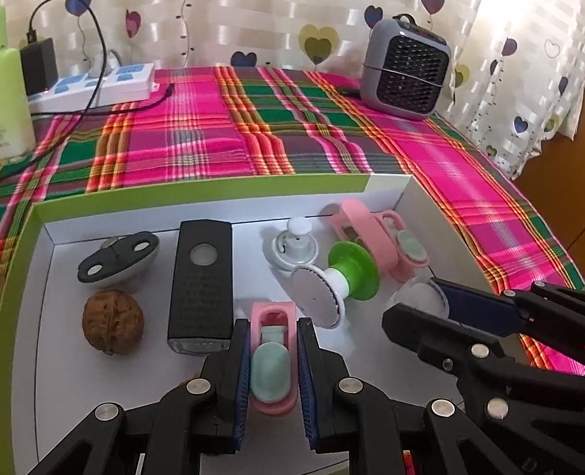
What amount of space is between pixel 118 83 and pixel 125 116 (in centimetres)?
5.4

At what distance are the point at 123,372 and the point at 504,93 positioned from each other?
3.201 feet

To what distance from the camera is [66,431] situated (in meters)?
0.082

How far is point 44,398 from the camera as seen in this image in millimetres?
87

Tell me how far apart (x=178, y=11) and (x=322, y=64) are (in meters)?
0.263

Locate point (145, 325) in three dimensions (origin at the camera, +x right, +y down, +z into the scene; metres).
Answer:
(-0.069, 0.041, 0.127)

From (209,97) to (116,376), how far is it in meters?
0.302

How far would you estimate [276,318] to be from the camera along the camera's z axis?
0.121 meters

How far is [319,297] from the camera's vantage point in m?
0.134

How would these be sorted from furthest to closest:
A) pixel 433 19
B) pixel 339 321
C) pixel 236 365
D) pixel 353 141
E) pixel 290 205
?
1. pixel 433 19
2. pixel 353 141
3. pixel 290 205
4. pixel 339 321
5. pixel 236 365

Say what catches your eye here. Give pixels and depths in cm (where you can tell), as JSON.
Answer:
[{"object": "walnut", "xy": [113, 322], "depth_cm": 10.3}, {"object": "green-and-white spool", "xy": [336, 285], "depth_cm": 13.1}, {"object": "green bottle", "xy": [3, 89]}, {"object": "white knob", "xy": [295, 245], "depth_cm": 15.5}]

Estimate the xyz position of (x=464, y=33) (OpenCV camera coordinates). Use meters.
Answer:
(0.337, -0.393, 0.411)

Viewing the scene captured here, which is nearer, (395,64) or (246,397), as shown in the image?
(246,397)

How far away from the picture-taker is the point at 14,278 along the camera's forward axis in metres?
0.094

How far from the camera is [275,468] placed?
97 millimetres

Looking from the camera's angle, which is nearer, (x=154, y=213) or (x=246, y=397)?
(x=246, y=397)

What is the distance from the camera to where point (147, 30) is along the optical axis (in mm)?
333

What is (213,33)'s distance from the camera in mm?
374
